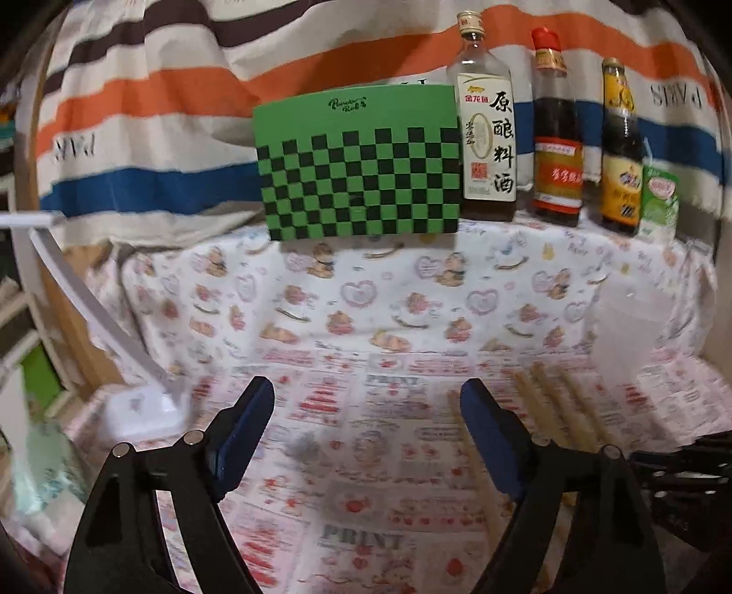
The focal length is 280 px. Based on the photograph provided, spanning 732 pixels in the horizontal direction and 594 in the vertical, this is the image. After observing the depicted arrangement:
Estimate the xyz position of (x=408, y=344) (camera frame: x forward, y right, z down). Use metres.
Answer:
(0.317, 0.051, 0.045)

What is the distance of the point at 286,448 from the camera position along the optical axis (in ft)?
0.679

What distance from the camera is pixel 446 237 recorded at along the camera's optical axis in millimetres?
255

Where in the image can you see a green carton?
[659, 201]

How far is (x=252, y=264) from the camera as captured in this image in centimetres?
28.9

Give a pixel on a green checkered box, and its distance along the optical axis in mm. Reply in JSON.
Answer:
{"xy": [361, 168], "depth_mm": 212}

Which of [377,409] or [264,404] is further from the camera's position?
[377,409]

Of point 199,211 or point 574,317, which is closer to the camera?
point 574,317

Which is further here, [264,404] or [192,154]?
[192,154]

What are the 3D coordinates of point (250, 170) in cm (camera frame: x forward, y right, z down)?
(28.9, -13.7, -16.1)

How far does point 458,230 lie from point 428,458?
20.2 centimetres

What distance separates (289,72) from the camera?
0.224m

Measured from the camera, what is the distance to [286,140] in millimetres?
203

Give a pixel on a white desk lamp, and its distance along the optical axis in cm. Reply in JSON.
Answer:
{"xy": [141, 411], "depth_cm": 21.3}

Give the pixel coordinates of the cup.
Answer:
(627,338)

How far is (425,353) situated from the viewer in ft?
1.038

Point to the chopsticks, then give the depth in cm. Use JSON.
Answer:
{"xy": [562, 406], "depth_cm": 21.1}

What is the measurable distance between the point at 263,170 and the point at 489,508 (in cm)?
32.4

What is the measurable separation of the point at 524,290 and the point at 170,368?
0.485 metres

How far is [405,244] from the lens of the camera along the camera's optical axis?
10.29 inches

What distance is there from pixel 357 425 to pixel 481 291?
0.182 m

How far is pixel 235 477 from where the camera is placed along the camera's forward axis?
61 millimetres
